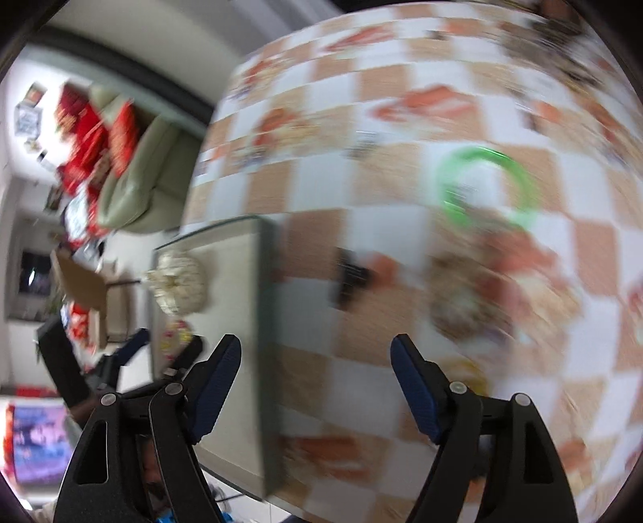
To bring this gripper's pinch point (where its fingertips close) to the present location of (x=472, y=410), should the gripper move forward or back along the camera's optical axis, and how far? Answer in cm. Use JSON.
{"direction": "back", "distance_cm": 7.1}

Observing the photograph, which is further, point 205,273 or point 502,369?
point 205,273

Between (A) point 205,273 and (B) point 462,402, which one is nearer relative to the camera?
(B) point 462,402

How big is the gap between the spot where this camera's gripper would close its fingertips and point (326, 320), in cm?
8.1

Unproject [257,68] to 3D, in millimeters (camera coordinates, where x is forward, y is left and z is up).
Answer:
(323, 104, 374)

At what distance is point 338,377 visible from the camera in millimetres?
197

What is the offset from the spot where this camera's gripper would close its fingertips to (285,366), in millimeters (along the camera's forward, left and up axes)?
(94, 29, -51)

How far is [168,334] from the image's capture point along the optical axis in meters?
0.313

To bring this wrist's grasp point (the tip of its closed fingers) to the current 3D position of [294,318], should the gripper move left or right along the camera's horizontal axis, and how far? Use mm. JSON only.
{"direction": "left", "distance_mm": 20}

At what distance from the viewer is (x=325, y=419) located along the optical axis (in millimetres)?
197

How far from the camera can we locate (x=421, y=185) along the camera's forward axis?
18.3cm

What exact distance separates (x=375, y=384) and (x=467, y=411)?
5.17 inches

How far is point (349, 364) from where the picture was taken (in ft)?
0.638

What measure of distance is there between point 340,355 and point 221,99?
106.4 centimetres

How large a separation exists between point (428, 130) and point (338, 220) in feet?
0.406

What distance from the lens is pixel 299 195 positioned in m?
0.241

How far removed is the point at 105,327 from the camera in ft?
3.519

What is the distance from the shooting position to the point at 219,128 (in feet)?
1.117

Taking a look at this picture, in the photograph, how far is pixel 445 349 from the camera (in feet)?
0.524

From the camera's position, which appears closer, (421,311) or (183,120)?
(421,311)

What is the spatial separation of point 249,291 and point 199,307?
9.0 centimetres

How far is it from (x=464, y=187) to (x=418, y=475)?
0.808 feet

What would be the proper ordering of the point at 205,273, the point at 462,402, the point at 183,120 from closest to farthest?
the point at 462,402
the point at 205,273
the point at 183,120

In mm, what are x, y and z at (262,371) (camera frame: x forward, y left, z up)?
(202, 46, -84)

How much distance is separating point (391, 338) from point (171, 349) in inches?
12.03

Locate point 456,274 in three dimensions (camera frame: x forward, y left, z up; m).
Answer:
(0.162, -0.105, 0.000)

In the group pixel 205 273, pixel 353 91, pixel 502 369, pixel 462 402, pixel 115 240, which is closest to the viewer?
pixel 462 402
